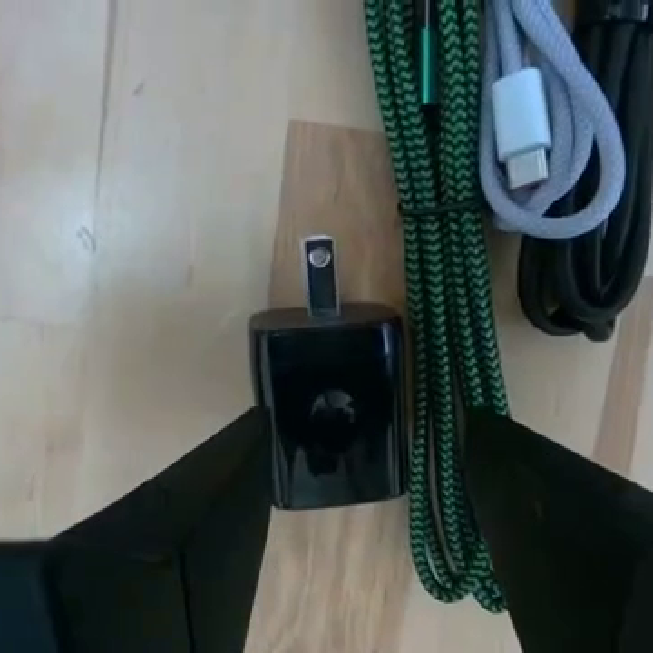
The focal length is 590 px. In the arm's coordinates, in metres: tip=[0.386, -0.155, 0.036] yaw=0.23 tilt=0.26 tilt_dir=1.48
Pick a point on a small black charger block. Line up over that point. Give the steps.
Small black charger block: pixel (327, 416)
Spot straight below the gripper: (368, 424)
Offset right in the image ~ -0.008 m
Offset up in the image ~ 0.002 m
Image right, in the arm's axes = (cos(yaw), sin(yaw)) = (cos(0.23), sin(0.23)) = (0.974, 0.228)
Image up, in the arm's axes = (-sin(yaw), cos(yaw)) = (-0.228, 0.974)
Move = offset right * image right + offset up * image up = -0.008 * (0.974, 0.228) + 0.002 * (-0.228, 0.974) = (-0.008, 0.000) m
Target = tip + move = (0.386, -0.155) + (-0.008, 0.000) = (0.378, -0.155) m
Distance to move = sqrt((-0.008)**2 + 0.000**2) = 0.008 m
Lined up already (within 0.02 m)? 0.008 < 0.02, so yes
